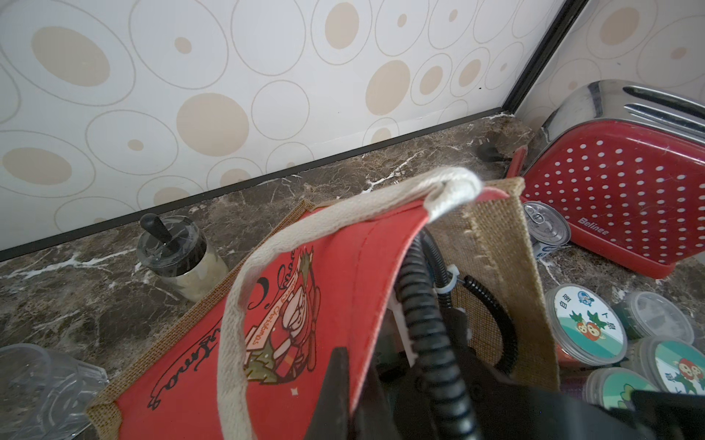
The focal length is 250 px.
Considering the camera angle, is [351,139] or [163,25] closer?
[163,25]

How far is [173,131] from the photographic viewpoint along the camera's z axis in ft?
1.242

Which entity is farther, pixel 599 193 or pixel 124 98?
pixel 599 193

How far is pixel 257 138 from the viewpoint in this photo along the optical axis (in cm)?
45.1

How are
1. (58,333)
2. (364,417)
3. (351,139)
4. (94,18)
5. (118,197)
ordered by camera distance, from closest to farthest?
(364,417) < (94,18) < (58,333) < (118,197) < (351,139)

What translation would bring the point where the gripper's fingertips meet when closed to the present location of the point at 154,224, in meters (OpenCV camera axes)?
(-0.196, -0.046, 0.151)

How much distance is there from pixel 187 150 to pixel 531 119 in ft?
2.772

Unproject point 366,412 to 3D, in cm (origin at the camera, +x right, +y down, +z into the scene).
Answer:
(0.4, 4.7, 6.4)

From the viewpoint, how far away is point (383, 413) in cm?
6.4

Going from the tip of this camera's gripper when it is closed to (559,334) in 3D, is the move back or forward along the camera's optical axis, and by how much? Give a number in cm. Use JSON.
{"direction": "forward", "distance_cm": 18.3}

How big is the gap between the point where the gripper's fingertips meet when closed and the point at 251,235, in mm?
352

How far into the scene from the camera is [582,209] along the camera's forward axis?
0.403m

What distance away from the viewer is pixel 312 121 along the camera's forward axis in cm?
48.0

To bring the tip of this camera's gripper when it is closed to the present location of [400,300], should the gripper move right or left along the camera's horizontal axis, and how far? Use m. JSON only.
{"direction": "right", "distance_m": 0.017}

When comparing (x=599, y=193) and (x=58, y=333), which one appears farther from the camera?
(x=599, y=193)

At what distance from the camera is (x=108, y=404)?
0.249m

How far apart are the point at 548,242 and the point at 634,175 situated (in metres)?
0.142

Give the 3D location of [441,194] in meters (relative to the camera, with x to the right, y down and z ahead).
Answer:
(0.032, -0.008, 0.086)

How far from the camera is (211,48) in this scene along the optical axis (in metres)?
0.328

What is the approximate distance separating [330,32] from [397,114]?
0.783ft

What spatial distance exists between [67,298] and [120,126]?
9.11 inches

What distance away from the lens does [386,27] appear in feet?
1.358

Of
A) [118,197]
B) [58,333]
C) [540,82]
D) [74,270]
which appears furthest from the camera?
[540,82]

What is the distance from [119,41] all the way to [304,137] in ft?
0.909

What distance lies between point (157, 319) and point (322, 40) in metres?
0.445

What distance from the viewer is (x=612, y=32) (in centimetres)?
51.1

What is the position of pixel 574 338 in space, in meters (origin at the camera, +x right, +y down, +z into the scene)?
(0.248, 0.123, 0.272)
